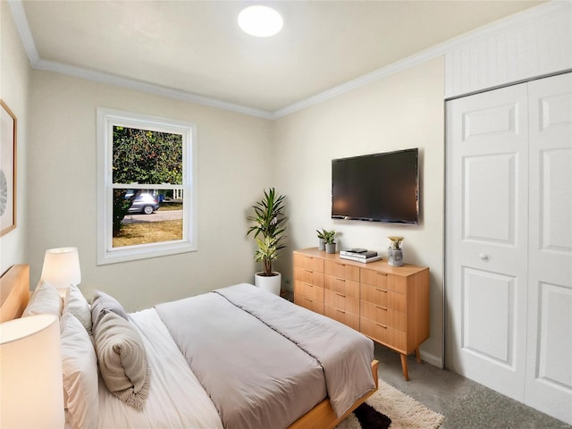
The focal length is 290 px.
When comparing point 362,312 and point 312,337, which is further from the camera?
point 362,312

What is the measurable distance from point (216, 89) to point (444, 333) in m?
3.43

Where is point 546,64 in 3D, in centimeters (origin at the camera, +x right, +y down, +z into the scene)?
(173, -99, 192)

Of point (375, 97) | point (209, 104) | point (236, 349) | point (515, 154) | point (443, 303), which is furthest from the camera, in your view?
point (209, 104)

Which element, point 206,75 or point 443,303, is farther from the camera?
point 206,75

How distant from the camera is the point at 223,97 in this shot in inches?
144

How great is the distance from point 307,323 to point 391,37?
230 centimetres

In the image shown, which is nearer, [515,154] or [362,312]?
[515,154]

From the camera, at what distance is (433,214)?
254 centimetres

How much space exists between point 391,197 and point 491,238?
2.87 feet

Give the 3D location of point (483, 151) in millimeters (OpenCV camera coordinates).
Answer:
(1524, -485, 2225)

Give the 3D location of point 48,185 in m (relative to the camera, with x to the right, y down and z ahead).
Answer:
(-2.25, -0.28, 2.74)

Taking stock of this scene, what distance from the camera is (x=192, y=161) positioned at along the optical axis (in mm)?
3639

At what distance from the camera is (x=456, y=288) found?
241 centimetres

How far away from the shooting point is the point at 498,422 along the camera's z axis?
1.88m

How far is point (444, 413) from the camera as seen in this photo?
1.95m

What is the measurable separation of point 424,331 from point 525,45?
229cm

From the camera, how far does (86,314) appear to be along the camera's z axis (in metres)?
1.75

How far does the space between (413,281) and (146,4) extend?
9.19ft

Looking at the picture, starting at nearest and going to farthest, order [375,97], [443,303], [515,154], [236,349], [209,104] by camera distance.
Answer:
[236,349] < [515,154] < [443,303] < [375,97] < [209,104]

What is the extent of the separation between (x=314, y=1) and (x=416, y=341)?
2659 millimetres

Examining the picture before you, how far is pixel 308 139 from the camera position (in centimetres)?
378

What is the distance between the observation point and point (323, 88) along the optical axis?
3.35 meters
